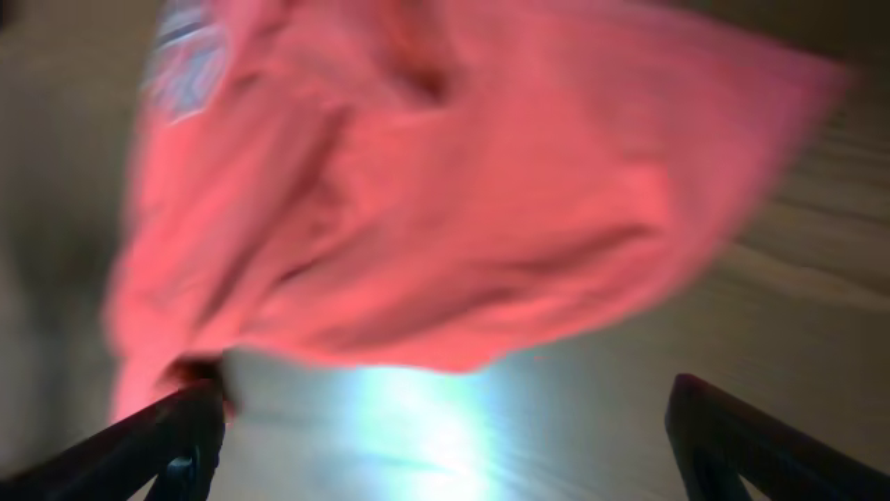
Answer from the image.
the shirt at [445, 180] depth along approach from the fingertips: 20 cm
